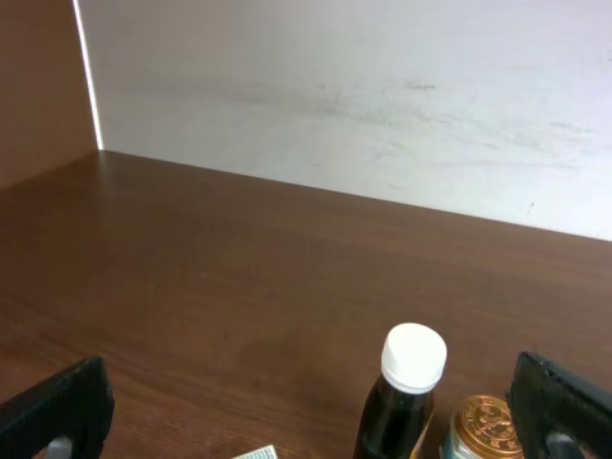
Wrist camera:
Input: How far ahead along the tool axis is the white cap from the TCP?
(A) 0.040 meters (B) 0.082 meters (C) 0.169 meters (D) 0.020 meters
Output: B
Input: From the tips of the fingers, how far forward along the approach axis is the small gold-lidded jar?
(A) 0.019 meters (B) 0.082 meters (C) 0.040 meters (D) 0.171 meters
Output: B
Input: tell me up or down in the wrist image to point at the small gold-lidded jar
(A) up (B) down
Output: B
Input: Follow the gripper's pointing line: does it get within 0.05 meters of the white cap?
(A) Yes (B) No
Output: B
